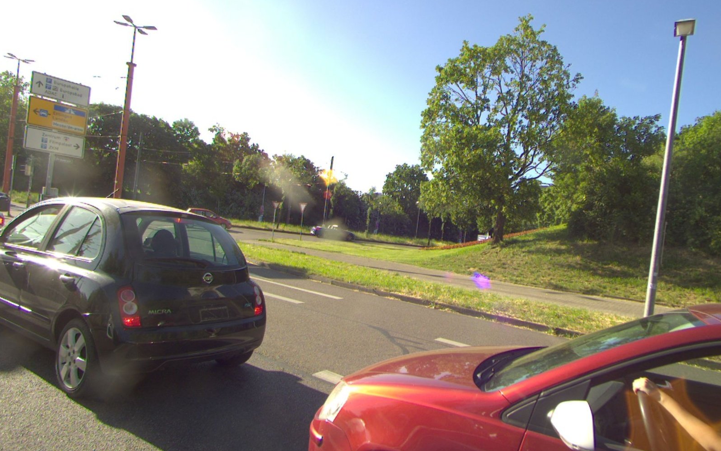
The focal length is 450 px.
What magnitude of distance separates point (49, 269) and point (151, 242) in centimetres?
92

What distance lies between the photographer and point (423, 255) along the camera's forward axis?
27.6 meters

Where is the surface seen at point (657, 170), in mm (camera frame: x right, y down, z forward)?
(13244, -2365, 19292)

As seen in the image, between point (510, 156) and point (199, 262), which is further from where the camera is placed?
point (510, 156)

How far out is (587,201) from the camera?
2174cm

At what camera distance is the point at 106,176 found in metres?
65.3

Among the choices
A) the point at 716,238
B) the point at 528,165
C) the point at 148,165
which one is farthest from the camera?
the point at 148,165

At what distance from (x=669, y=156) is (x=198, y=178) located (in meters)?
72.4

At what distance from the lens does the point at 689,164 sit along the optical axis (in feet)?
59.6

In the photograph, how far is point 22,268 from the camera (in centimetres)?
411

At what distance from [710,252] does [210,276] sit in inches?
781

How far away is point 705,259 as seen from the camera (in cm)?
1668

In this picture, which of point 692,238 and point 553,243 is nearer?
point 692,238

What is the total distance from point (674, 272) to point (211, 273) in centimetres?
1779

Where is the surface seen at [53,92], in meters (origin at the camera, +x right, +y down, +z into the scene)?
(-13.56, -5.66, 20.85)

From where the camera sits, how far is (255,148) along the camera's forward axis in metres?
77.2

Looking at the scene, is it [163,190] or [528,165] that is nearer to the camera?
[528,165]

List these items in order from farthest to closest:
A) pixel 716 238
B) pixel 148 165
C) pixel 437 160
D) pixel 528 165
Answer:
pixel 148 165, pixel 437 160, pixel 528 165, pixel 716 238

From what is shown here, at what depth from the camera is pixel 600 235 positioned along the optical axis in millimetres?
20629

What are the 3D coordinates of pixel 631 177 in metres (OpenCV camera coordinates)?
(12.10, -2.06, 19.41)

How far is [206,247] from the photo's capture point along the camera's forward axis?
417 centimetres

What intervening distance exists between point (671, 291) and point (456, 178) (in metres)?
9.54

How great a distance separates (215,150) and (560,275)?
2679 inches
